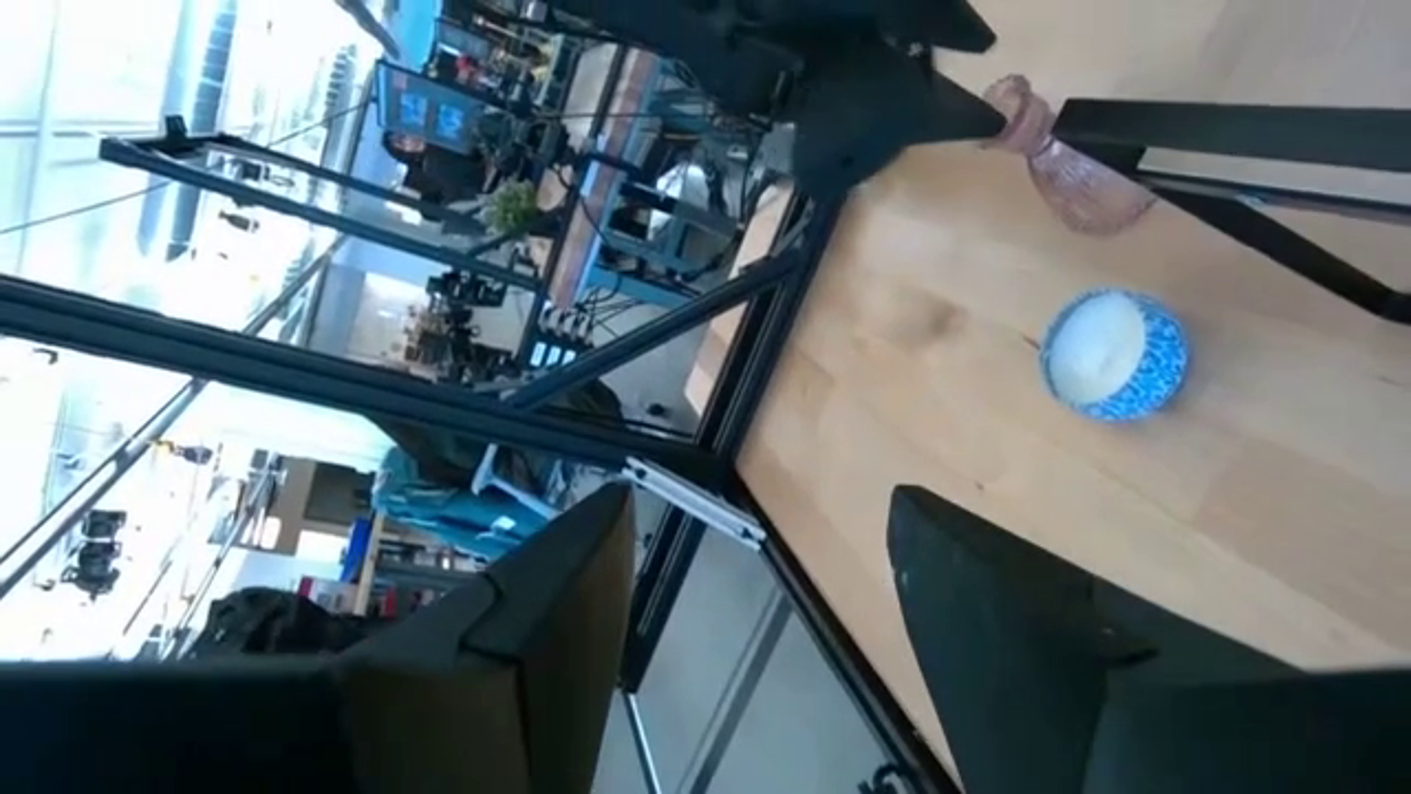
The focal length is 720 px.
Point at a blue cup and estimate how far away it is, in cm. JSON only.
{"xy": [1114, 356], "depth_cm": 33.1}
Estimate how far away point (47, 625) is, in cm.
360.4
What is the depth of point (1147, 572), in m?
0.324
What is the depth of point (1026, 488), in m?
0.395
